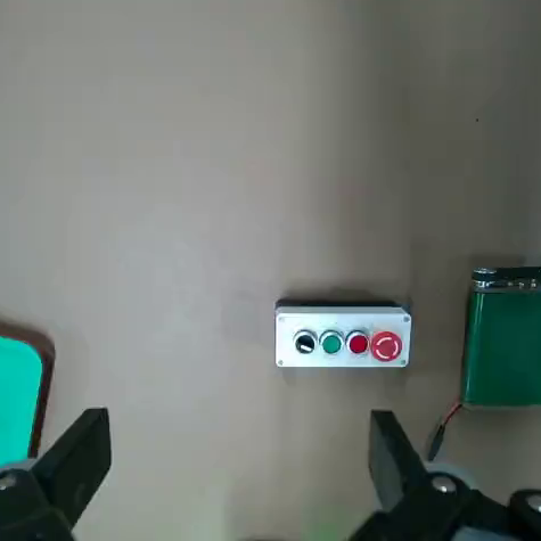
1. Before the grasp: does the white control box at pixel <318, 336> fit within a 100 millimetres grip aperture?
yes
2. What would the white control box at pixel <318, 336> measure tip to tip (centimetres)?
16.8 centimetres
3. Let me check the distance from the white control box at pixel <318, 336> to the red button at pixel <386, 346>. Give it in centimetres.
8.4 centimetres
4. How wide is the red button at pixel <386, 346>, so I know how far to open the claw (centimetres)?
3.8 centimetres
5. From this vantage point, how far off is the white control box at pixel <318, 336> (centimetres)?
55.6 centimetres
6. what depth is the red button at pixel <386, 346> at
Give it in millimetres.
543 millimetres
